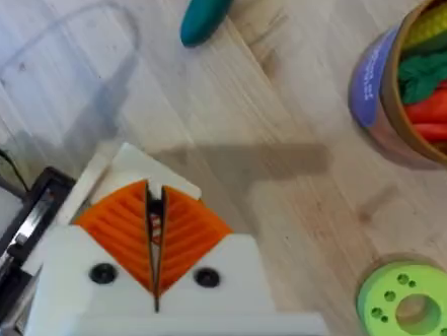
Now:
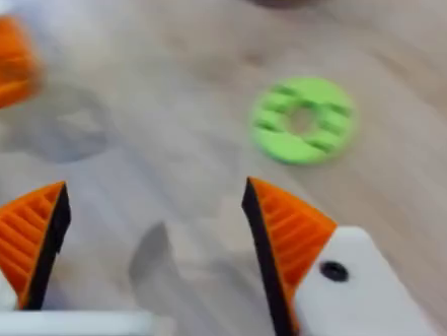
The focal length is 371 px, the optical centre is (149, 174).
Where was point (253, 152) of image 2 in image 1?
[348, 324]
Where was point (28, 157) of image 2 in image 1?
hidden
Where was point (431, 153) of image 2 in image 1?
out of view
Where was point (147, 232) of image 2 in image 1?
out of view
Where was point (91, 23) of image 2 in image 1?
[181, 113]
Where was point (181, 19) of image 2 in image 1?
[297, 141]
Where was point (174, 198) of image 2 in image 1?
out of view
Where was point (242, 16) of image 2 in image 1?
[371, 158]
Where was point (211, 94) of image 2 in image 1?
[314, 246]
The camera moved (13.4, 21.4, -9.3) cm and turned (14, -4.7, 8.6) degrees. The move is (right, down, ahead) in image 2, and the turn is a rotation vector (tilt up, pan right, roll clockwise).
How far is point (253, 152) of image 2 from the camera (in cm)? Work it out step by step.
In image 1: (348, 324)
Lens distortion: small
With the camera's turn undone = (348, 324) rotated by (-14, 4.7, -8.6) degrees = (453, 413)
Disparity in y = 413 - 152 = 261 px
Pixels from centre = 413 - 174 = 239 px
Depth = (focal length * move down - pixels from centre * move ahead) / disparity = (371 * 21.4 - 239 * (-9.3)) / 261 = (7939.4 - (-2222.7)) / 261 = 10162.1 / 261 = 38.9 cm
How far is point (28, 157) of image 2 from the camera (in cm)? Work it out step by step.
In image 1: hidden, so can't triangulate
Depth ≈ 44.8 cm
